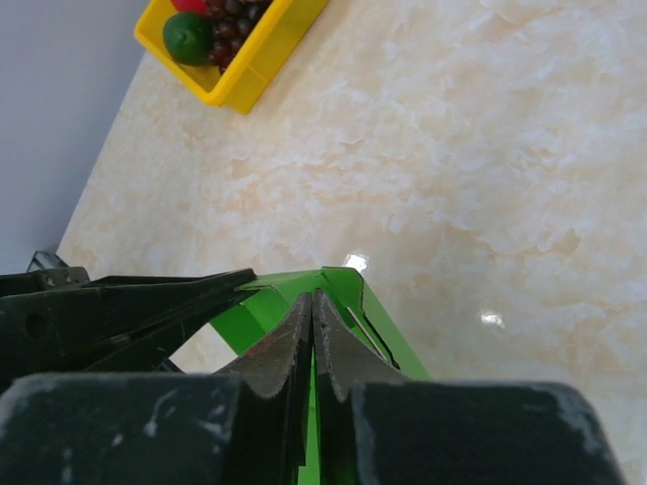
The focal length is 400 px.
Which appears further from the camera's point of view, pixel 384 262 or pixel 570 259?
pixel 384 262

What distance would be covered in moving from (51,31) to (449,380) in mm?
715

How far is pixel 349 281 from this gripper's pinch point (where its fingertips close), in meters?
0.02

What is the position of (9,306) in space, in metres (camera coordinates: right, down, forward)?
(-0.089, 0.017, 0.111)

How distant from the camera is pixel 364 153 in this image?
39.6 centimetres

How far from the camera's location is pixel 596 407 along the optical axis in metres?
0.26

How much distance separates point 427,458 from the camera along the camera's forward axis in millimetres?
30

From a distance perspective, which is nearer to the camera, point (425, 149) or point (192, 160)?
point (425, 149)

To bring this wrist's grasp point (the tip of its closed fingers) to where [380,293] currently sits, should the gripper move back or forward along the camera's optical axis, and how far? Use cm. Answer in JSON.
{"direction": "forward", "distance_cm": 20.7}

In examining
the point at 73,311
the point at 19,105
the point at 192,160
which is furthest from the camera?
the point at 19,105

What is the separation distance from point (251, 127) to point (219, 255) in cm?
16.1

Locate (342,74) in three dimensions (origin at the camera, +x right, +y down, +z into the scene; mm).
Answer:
(21, -188, 432)

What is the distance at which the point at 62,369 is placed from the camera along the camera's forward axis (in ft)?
0.41

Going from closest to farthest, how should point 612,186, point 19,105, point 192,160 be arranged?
point 612,186
point 192,160
point 19,105

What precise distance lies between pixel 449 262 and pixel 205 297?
218 millimetres

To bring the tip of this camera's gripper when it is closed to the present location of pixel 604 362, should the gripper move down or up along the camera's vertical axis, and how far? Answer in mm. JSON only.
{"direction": "down", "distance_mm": 59}

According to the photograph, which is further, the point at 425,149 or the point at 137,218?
the point at 137,218

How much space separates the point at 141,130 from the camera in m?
0.61

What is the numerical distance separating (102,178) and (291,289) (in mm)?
600

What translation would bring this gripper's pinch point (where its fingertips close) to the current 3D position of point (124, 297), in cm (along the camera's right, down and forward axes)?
(-7.3, 0.0, 0.3)

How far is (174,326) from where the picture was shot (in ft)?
0.55

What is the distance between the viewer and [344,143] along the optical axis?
41.1cm

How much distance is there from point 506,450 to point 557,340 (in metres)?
0.30

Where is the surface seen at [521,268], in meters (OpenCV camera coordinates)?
(0.152, 0.017, 0.302)

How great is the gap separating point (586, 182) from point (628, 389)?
0.15 metres

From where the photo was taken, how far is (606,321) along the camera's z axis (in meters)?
0.27

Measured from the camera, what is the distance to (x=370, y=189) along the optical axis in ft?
1.26
